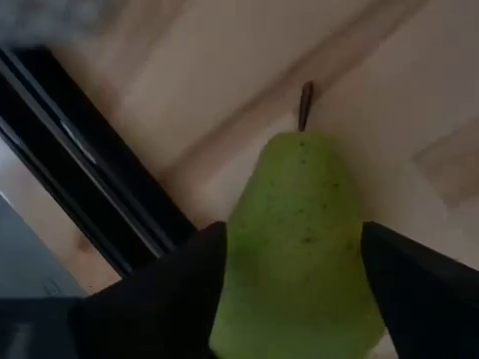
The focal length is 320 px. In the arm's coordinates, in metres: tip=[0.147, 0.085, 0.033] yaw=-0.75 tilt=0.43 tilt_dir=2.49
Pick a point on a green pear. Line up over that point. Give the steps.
Green pear: pixel (296, 239)
Going straight down, the gripper lands at: (299, 238)
Gap right in the picture: about -0.001 m
Gap up in the picture: about -0.001 m
Picture right, in the arm's axes = (cos(yaw), sin(yaw)) = (cos(-0.75), sin(-0.75)) = (0.732, -0.682)
Picture up, in the arm's axes = (-sin(yaw), cos(yaw)) = (0.682, 0.732)
Move = gap right * picture right + gap up * picture up = -0.001 * (0.732, -0.682) + (-0.001) * (0.682, 0.732) = (-0.001, 0.000) m
Target = tip + move = (0.147, 0.085) + (-0.001, 0.000) = (0.146, 0.085) m
Distance to move = sqrt((-0.001)^2 + 0.000^2) = 0.001 m
Lined up already (within 0.02 m)? 0.001 < 0.02, so yes
